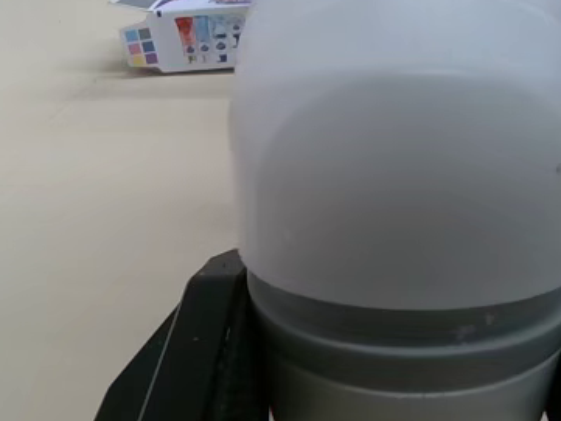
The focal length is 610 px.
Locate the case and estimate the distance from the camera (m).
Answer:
(415, 163), 0.059 m

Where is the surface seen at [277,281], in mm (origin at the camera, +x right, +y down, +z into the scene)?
(0, 8, 68)

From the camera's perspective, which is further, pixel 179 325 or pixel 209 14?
pixel 209 14

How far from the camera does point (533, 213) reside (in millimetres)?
60

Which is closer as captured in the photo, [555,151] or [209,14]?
[555,151]

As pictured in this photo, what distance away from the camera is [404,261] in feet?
0.198

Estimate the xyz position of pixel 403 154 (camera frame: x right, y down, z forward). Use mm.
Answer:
(12, -5, 59)

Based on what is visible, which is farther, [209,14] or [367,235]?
[209,14]

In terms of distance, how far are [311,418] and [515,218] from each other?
0.115 ft

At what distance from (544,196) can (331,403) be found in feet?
0.109

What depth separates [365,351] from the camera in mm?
64

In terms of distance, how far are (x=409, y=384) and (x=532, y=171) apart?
0.085 feet

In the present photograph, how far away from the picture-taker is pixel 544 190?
2.36 inches

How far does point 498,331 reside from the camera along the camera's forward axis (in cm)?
6.3

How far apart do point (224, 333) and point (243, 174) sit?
18 mm

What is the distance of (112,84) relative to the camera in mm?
331

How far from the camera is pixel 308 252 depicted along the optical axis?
0.064 m

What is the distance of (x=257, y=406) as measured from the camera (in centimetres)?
7.6
